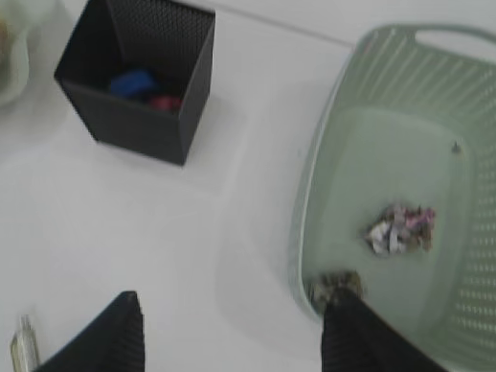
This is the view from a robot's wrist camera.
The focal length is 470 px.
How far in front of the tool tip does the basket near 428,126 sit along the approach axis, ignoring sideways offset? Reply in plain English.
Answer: About 26.8 cm, forward only.
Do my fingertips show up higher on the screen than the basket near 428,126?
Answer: No.
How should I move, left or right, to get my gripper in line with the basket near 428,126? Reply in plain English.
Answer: Hmm, right.
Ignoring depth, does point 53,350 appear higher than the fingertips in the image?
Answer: No.
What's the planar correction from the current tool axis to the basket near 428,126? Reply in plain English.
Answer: It's 16.4 cm right and 2.7 cm down in the gripper's frame.
